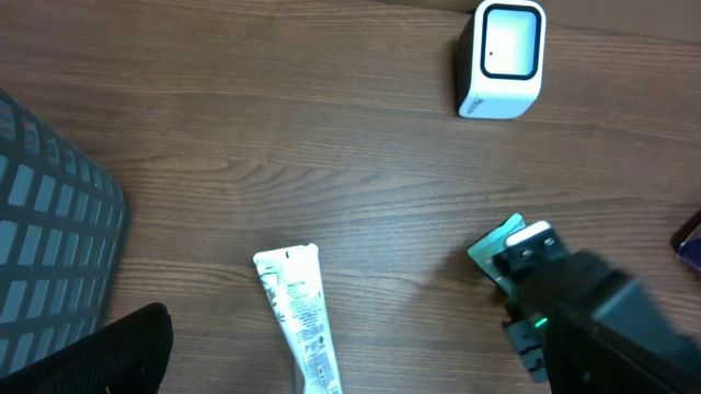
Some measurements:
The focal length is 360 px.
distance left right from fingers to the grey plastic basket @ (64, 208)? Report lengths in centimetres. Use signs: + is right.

-21.8

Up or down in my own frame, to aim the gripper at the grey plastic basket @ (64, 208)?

down

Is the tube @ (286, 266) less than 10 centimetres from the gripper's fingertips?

no

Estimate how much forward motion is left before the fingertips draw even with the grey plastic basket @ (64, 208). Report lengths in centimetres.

16.4

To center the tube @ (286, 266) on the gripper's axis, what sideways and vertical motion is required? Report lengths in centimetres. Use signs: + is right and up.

[-7.1, -16.3]

